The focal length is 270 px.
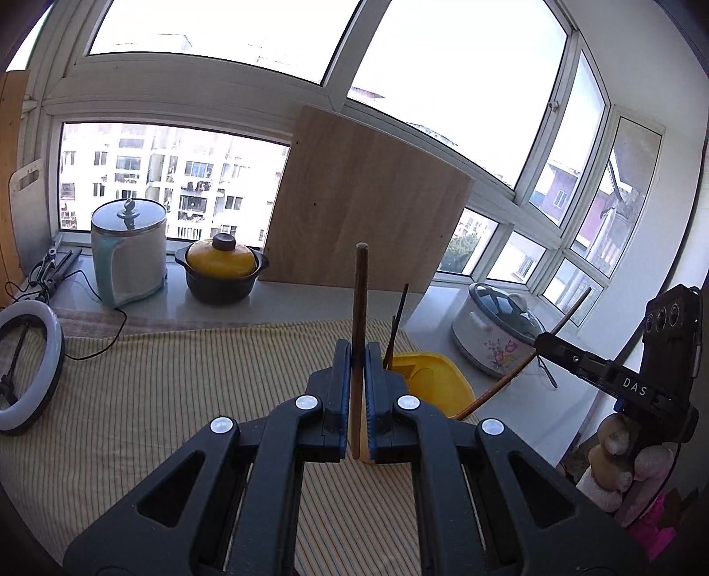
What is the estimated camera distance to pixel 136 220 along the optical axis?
1.188ft

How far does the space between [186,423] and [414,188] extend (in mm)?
698

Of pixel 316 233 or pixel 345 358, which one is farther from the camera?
pixel 316 233

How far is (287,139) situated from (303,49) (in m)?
0.22

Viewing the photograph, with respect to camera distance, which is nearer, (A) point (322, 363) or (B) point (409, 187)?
(A) point (322, 363)

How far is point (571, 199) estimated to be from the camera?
4.080ft

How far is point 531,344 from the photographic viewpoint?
529 mm

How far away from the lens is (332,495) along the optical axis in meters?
0.27

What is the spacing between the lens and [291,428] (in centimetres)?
6.6

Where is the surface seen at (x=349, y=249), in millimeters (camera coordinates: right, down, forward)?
(-14, -77, 691)

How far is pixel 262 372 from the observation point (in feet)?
1.33

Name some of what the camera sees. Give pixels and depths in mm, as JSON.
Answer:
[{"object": "striped cloth", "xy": [155, 390], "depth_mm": 287}]

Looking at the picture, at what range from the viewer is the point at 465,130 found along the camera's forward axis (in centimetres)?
75.4

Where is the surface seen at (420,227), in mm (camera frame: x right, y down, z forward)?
(185, -150, 752)

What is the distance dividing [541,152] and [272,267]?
1.15 metres

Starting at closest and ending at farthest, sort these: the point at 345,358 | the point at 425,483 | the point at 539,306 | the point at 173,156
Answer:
the point at 425,483
the point at 345,358
the point at 173,156
the point at 539,306

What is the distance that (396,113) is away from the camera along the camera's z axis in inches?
25.28

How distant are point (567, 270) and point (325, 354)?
1.72 meters
